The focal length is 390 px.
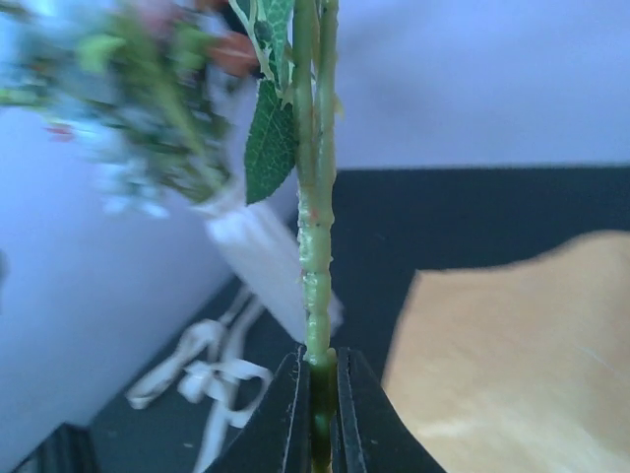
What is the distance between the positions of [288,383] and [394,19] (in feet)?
1.97

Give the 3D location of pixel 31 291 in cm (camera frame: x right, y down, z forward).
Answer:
(-46.4, 8.9, 63.1)

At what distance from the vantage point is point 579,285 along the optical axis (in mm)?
356

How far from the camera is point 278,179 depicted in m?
0.09

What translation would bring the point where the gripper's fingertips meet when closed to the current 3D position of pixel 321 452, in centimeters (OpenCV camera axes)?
(-0.1, 1.1, -1.7)

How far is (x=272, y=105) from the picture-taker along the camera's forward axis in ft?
0.26

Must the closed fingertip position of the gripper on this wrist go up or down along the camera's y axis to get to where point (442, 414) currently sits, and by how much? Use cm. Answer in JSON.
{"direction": "down", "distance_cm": 13.2}

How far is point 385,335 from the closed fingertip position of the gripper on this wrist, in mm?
391

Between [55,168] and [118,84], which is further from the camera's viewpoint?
[55,168]

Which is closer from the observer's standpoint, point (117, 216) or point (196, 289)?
point (117, 216)

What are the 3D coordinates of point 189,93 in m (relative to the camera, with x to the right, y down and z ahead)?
(-0.116, -0.138, 0.366)

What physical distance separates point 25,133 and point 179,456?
53.9cm

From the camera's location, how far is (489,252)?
1.577 ft

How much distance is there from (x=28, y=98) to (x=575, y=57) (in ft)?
1.83

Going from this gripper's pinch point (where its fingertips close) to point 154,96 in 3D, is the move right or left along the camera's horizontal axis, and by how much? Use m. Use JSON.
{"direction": "left", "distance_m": 0.143}

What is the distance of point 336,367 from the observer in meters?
0.08

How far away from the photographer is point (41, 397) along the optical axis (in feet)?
2.17

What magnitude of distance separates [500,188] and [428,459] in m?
0.58

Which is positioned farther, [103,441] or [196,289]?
[196,289]

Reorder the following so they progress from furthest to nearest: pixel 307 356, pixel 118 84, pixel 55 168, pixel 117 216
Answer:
pixel 117 216
pixel 55 168
pixel 118 84
pixel 307 356

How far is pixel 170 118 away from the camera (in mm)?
353

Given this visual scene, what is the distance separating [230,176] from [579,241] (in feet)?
1.29

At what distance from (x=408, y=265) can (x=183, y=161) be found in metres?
0.33

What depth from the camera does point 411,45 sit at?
1.844ft

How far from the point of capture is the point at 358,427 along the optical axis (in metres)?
0.06

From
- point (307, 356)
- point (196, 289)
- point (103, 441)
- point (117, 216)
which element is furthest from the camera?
point (196, 289)

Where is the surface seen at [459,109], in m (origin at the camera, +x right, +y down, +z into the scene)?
(0.226, -0.195, 0.585)
